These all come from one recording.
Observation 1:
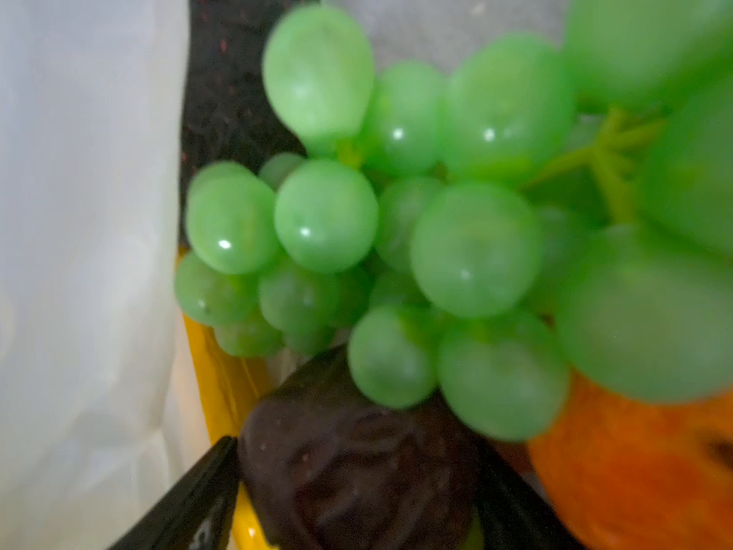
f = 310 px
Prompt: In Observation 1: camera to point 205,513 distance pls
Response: 6.2 centimetres.

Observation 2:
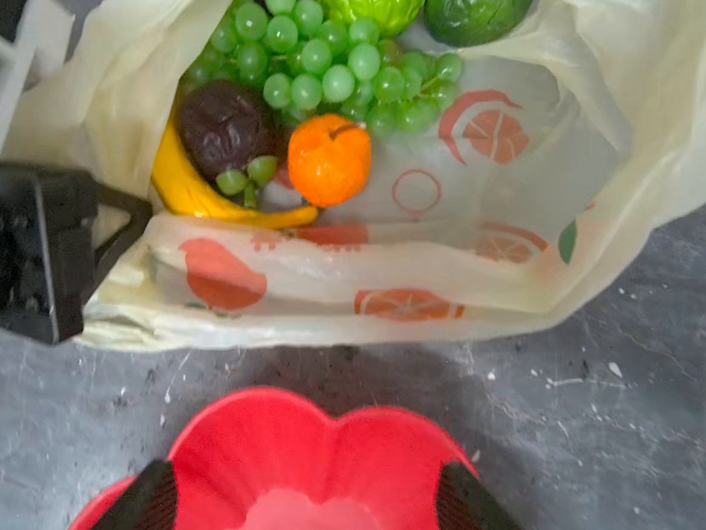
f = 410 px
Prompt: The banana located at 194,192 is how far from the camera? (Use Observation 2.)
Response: 23.7 centimetres.

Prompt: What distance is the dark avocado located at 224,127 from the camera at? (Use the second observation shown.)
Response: 22.9 centimetres.

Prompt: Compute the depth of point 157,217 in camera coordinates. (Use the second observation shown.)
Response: 23.4 centimetres.

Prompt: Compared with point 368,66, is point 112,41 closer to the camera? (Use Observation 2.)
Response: Yes.

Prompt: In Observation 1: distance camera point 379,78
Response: 6.1 centimetres.

